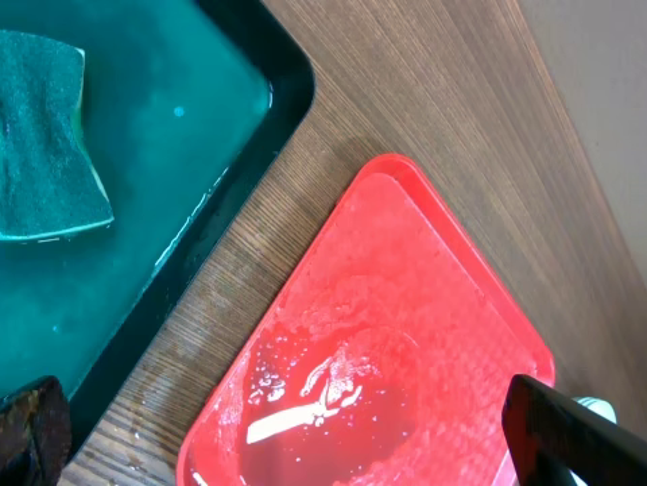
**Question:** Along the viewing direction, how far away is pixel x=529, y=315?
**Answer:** ~20.7 inches.

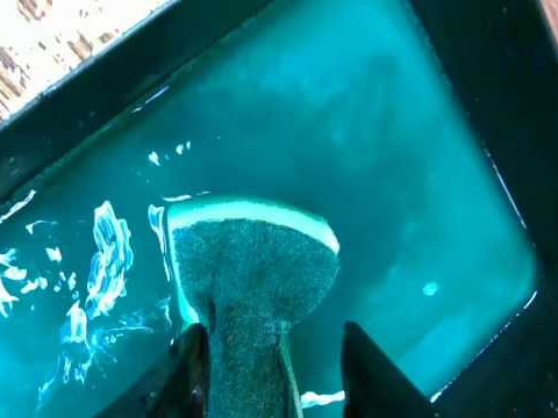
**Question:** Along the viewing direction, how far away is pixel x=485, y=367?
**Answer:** ~6.5 inches.

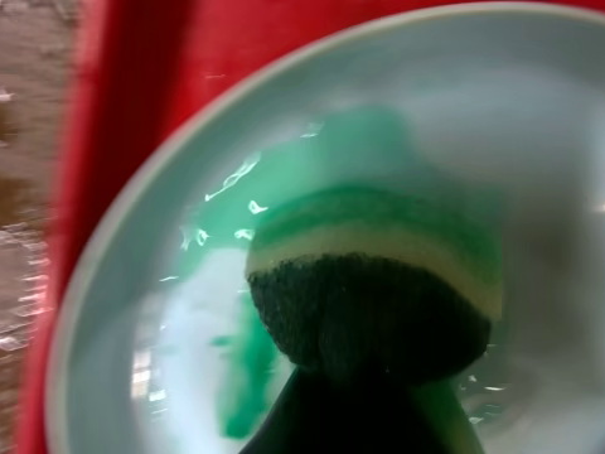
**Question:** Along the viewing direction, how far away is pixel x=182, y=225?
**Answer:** ~3.6 inches.

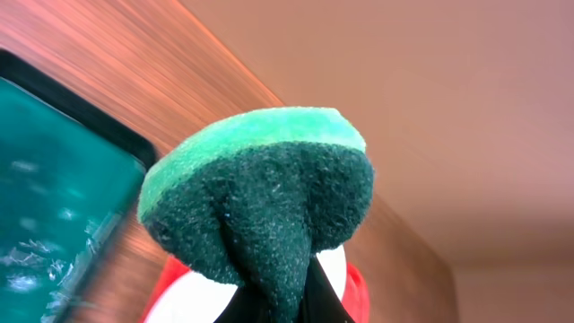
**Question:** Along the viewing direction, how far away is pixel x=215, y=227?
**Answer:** ~2.7 inches.

